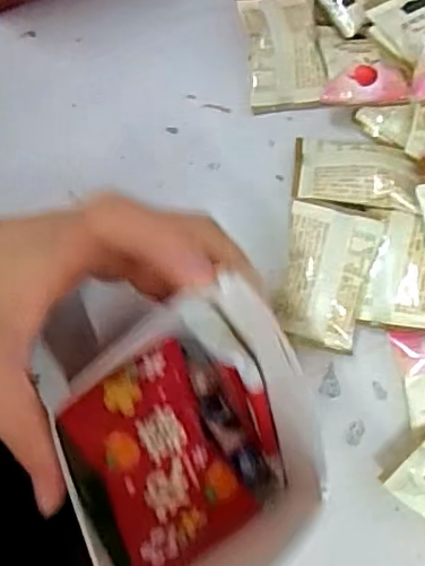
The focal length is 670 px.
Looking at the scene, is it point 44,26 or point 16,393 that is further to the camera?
point 44,26

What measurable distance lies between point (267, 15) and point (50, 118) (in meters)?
0.130

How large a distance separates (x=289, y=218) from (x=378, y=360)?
0.078m

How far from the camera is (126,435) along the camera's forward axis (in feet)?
0.851

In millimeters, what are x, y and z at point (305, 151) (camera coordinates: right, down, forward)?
(48, -68, 344)

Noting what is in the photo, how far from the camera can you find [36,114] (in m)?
0.352

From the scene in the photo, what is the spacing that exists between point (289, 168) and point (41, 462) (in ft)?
0.622

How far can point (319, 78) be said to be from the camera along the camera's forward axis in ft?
1.155

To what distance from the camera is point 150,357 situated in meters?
0.271

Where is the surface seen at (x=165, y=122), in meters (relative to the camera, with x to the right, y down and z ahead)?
(-0.025, -0.085, 0.349)

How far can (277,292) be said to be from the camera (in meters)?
0.312

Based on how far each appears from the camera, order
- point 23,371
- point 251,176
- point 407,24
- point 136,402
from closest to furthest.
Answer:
point 23,371
point 136,402
point 407,24
point 251,176

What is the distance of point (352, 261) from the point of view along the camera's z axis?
12.34 inches

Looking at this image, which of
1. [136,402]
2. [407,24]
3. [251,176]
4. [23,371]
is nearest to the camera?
[23,371]

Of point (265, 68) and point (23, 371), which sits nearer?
point (23, 371)

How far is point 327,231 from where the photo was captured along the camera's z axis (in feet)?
1.046

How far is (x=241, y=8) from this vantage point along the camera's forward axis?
0.357 meters

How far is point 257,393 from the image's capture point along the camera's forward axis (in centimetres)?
24.3

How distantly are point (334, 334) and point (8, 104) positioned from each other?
209 millimetres

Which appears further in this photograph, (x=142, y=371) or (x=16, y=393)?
(x=142, y=371)

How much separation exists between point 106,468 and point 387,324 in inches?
5.64

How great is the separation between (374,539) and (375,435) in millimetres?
43

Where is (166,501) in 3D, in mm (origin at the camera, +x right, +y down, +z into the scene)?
(-18, 83, 262)
